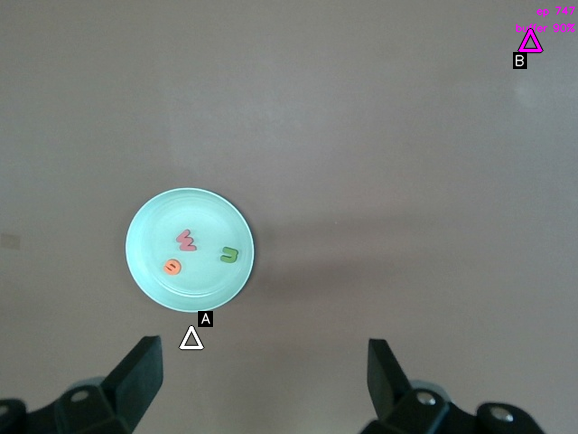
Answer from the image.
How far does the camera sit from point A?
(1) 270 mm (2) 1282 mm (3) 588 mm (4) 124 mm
3
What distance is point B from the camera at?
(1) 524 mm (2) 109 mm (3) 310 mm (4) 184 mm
1
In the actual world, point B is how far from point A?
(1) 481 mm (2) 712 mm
2
